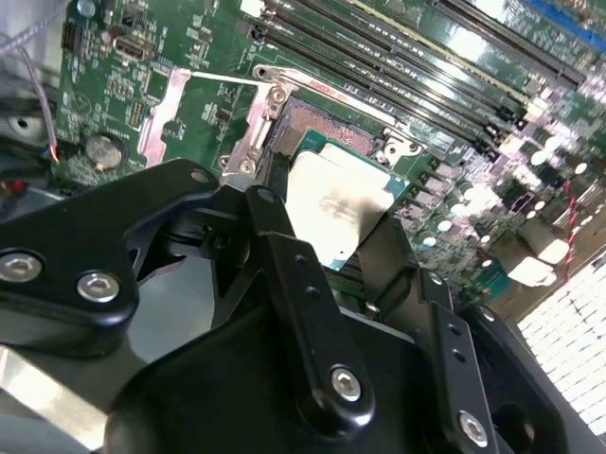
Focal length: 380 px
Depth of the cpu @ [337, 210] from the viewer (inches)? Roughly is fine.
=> Estimated at 6 in.
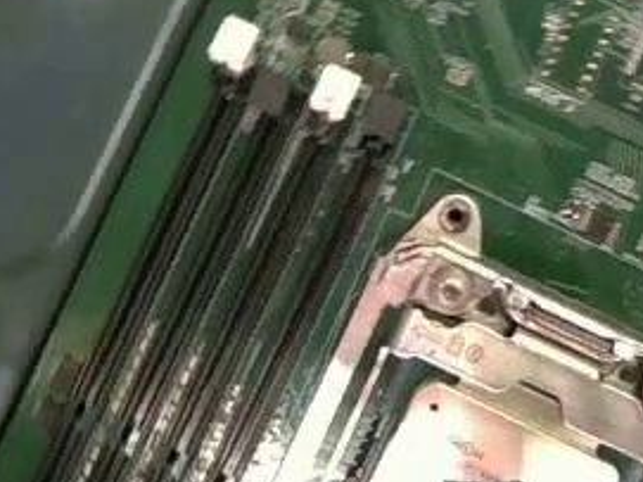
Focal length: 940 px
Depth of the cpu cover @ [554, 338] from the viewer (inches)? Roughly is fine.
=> Estimated at 7 in.
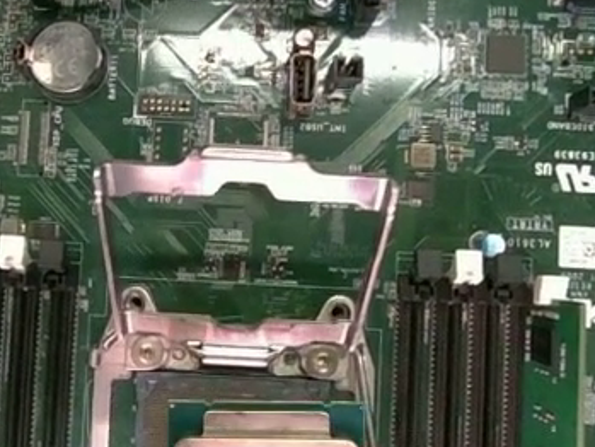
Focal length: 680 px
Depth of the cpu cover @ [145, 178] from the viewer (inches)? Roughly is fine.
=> Estimated at 5 in.
